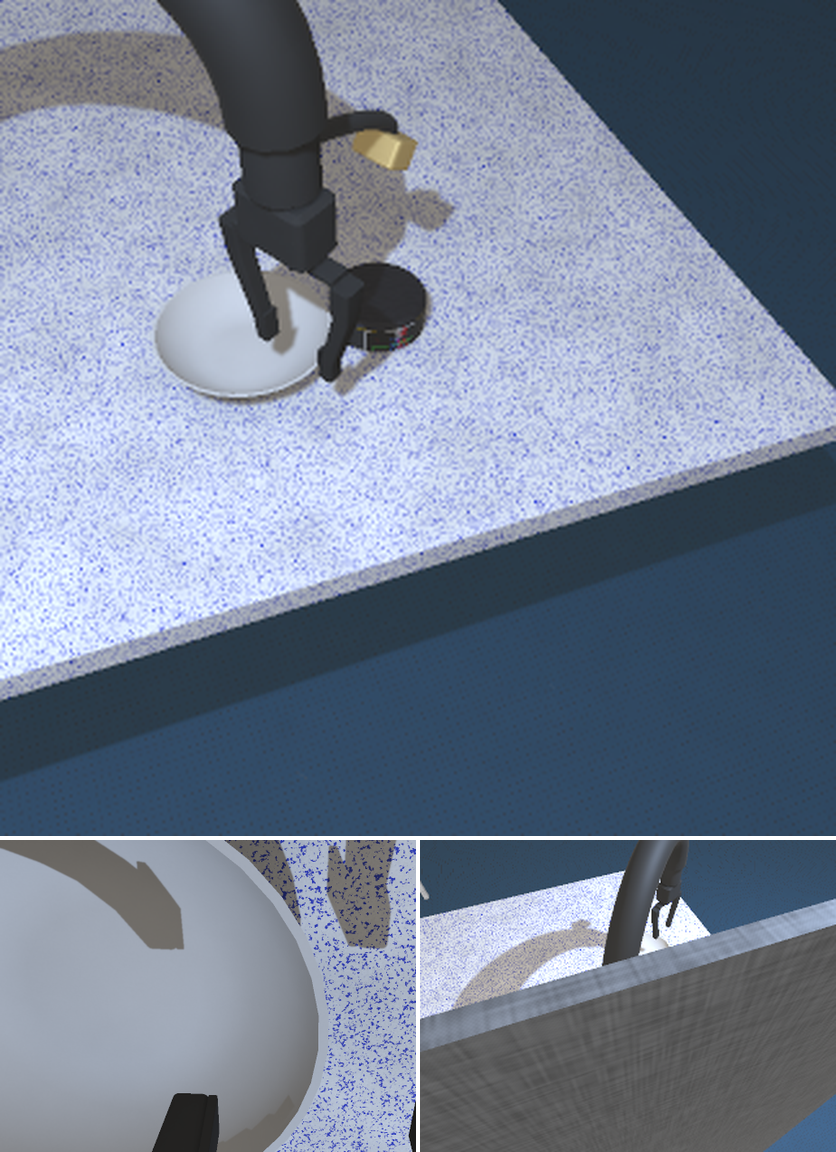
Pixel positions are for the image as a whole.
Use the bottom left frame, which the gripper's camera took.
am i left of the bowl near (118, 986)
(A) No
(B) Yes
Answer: A
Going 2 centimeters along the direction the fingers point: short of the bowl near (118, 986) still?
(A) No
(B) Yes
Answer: B
